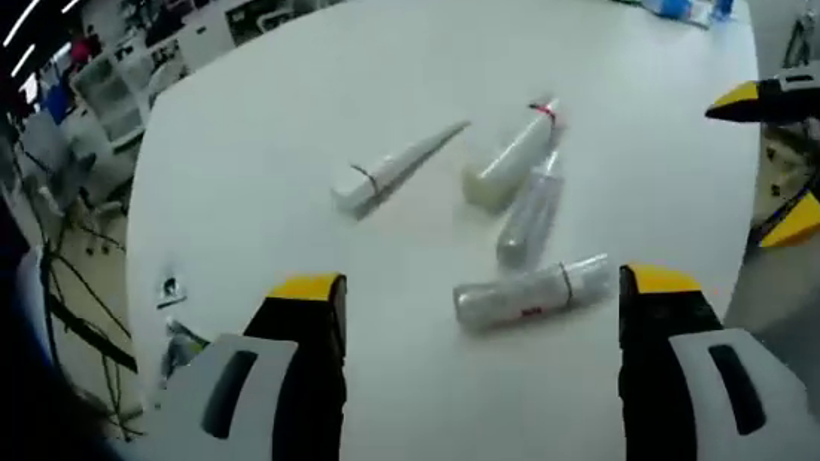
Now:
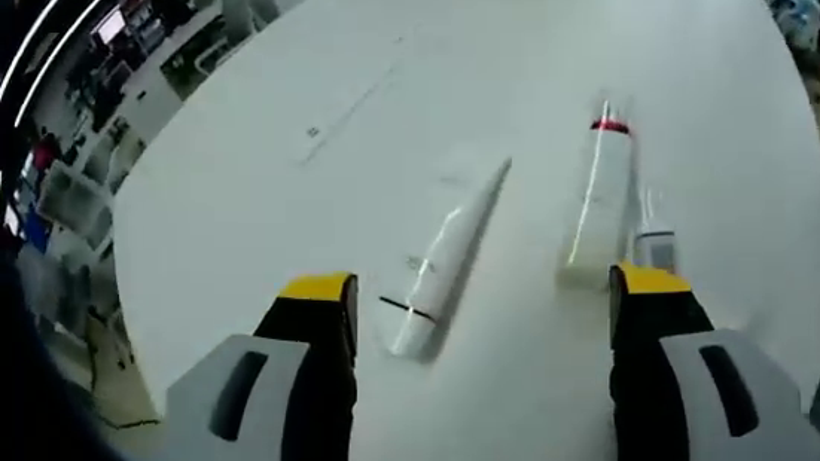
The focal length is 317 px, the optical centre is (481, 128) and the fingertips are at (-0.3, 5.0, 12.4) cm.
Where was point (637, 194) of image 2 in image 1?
[547, 154]
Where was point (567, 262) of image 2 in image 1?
[478, 176]
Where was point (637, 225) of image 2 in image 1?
[535, 167]
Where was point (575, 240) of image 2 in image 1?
[486, 161]
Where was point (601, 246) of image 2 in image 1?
[507, 174]
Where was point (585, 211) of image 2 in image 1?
[505, 153]
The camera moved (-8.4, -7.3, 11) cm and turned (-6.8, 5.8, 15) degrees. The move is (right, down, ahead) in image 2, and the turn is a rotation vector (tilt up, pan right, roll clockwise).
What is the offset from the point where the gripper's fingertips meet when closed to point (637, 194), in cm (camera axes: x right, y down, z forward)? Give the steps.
In image 1: (547, 154)
Lens distortion: too large to triangulate
Estimated depth ~ 21.5 cm
Right of the camera ~ 11.8 cm
Down from the camera ~ 5.0 cm
From the fingertips = (right, down, depth) - fingertips = (11.8, 5.0, 21.5) - (-0.3, 5.0, 12.4) = (12.1, 0.0, 9.1) cm
If I closed now, would that point be between the fingertips? no
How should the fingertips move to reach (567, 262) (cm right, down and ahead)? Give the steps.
In image 1: (478, 176)
Lens distortion: too large to triangulate
Estimated depth ~ 17.5 cm
Right of the camera ~ 5.2 cm
Down from the camera ~ 8.2 cm
From the fingertips = (right, down, depth) - fingertips = (5.2, 8.2, 17.5) - (-0.3, 5.0, 12.4) = (5.5, 3.2, 5.1) cm
If I closed now, would that point be between the fingertips? no
